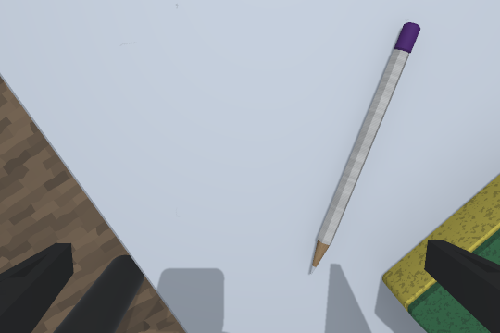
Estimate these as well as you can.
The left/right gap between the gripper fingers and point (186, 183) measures one inch to the left.
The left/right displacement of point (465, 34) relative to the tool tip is four inches to the right.
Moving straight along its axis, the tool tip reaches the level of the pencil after three inches.
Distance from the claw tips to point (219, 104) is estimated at four inches.
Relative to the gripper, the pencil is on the right.
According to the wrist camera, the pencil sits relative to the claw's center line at one inch up.
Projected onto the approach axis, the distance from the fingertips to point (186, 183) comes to four inches.
